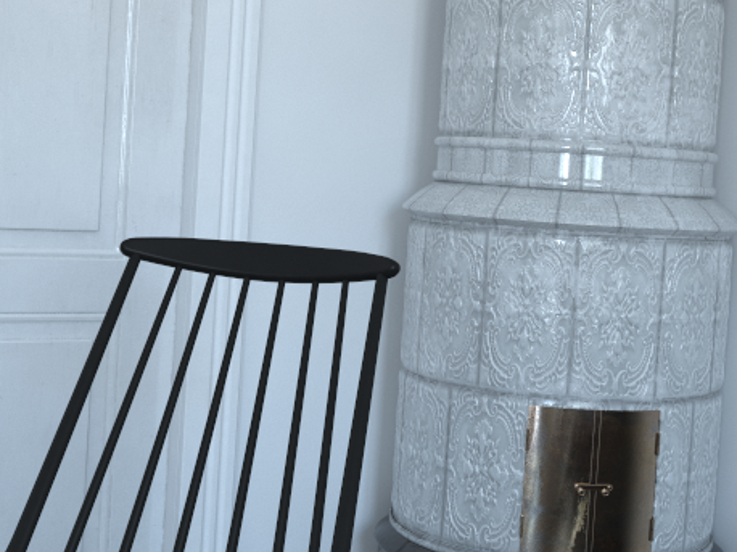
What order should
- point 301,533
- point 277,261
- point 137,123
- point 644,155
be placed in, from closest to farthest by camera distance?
point 277,261 < point 644,155 < point 137,123 < point 301,533

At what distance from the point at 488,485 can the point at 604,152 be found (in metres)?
0.70

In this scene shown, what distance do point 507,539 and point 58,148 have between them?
1.20 metres

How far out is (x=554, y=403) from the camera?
2.78m

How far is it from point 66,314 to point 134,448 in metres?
0.33

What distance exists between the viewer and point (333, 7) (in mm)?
3140

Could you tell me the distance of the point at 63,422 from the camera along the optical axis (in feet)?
5.98

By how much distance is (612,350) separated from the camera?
2766 millimetres

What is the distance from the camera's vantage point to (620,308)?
109 inches

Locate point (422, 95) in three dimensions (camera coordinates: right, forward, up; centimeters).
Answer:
(13, 328, 42)

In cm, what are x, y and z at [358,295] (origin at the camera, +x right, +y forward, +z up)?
(-2, 325, -4)

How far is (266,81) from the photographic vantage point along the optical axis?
3.08 metres

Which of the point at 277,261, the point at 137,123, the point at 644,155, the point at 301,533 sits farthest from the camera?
the point at 301,533

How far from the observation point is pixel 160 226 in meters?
3.05

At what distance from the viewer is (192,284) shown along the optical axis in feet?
9.88

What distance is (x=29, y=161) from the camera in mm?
2894

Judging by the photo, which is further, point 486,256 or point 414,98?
point 414,98

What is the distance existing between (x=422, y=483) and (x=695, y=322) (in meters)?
0.65

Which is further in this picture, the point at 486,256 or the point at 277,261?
the point at 486,256

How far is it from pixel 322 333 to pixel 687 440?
85 cm

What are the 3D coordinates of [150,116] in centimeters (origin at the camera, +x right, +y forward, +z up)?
(-46, 301, 34)

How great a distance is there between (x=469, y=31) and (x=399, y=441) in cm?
89

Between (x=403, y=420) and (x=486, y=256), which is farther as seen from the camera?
(x=403, y=420)
